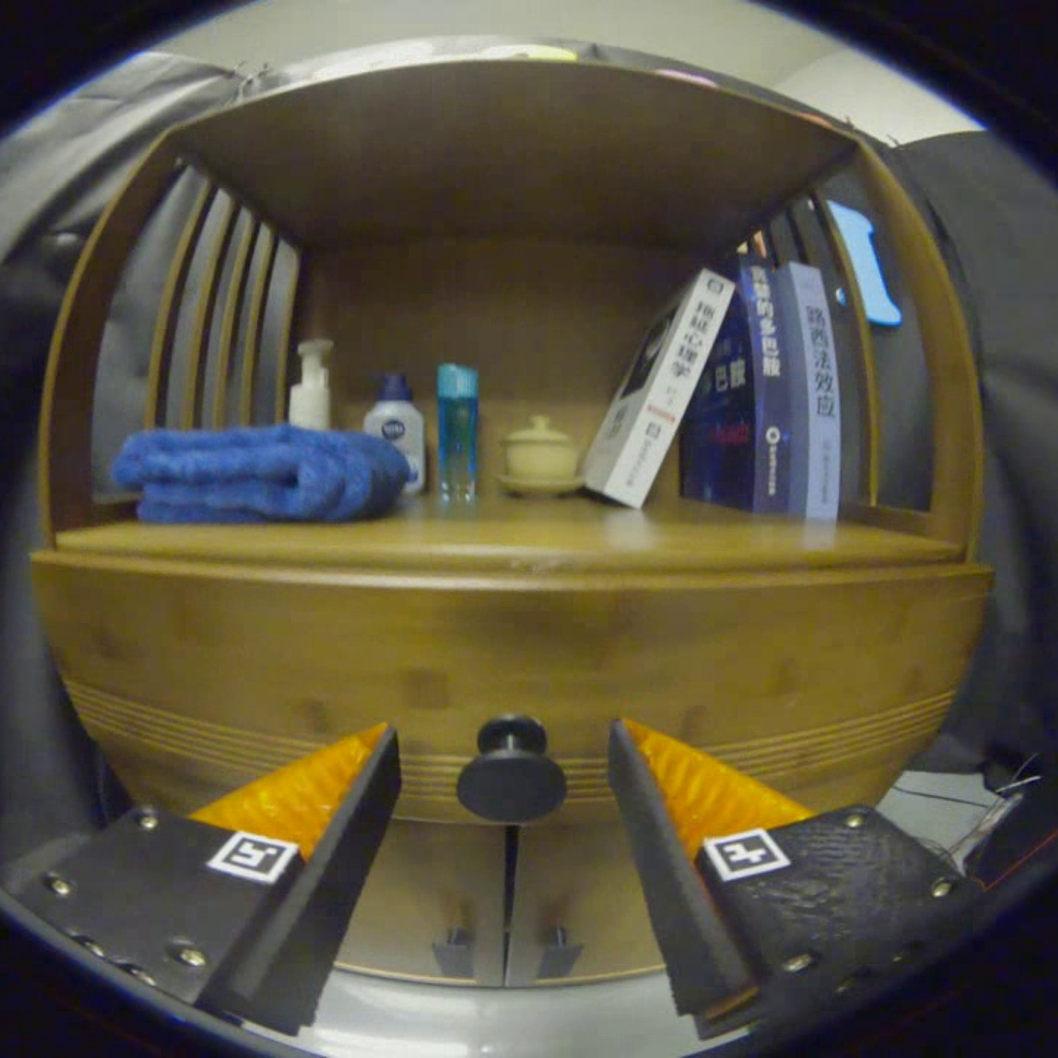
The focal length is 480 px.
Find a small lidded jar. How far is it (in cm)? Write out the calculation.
Location: (540, 454)
Opposite edges: (504, 453), (577, 456)
Apparent span = sqrt((577 - 504)**2 + (456 - 453)**2) = 73 px
True span ~ 6.7 cm
Depth = focal length * true span / apparent span = 480 * 6.7 / 73 = 44.1 cm
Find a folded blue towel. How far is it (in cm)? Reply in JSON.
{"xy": [260, 475], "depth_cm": 23.6}
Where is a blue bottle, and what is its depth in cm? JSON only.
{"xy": [459, 429], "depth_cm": 44.5}
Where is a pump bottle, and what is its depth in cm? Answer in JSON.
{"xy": [312, 385], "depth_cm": 44.3}
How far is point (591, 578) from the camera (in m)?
0.183
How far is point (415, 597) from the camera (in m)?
0.178
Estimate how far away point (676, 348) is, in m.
0.349
